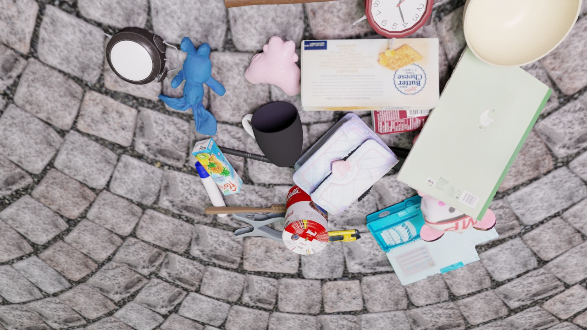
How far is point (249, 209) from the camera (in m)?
0.862
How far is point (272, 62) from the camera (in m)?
0.654
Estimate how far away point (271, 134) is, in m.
0.710
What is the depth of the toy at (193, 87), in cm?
70.0
